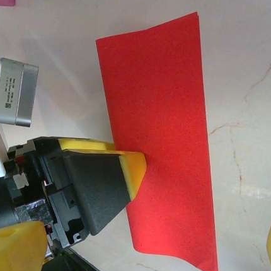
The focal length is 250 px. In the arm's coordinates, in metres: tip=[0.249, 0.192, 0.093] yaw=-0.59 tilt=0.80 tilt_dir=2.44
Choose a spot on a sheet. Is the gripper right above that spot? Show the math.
Sheet: at (161, 107)
Going straight down, the gripper lands at: (257, 166)
Gap right in the picture ~ -0.079 m
Gap up in the picture ~ 0.021 m
Picture right, in the arm's axes = (cos(yaw), sin(yaw)) = (cos(-0.59), sin(-0.59)) = (0.831, -0.556)
Picture up, in the arm's axes = (-sin(yaw), cos(yaw)) = (0.556, 0.831)
Move = gap right * picture right + gap up * picture up = -0.079 * (0.831, -0.556) + 0.021 * (0.556, 0.831) = (-0.054, 0.061) m
Goal = tip + move = (0.249, 0.192) + (-0.054, 0.061) = (0.195, 0.253) m
Distance to move = sqrt((-0.054)**2 + 0.061**2) = 0.081 m
Lined up (within 0.02 m)? 0.081 >= 0.02, so no
